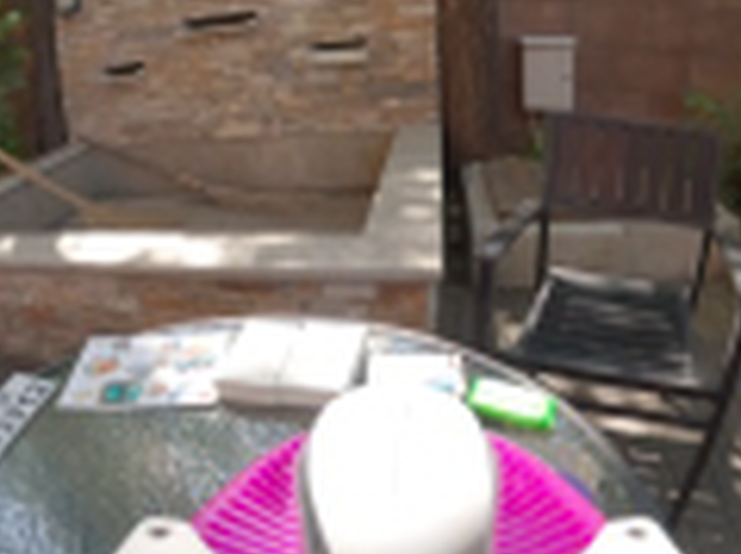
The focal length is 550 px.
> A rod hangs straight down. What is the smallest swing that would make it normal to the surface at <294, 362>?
2 degrees
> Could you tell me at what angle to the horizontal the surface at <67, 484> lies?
0 degrees
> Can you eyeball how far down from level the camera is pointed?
27 degrees
